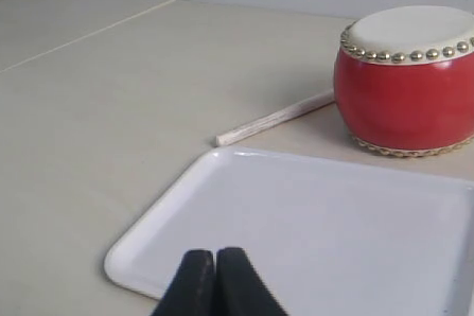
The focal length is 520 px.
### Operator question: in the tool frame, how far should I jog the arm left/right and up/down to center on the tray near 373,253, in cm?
You'd move 12.3 cm right and 13.7 cm down.

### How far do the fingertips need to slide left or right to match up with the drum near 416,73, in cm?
17.3 cm right, roughly.

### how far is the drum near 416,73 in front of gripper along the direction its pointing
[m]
0.318 m ahead.

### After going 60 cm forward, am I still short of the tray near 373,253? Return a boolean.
False

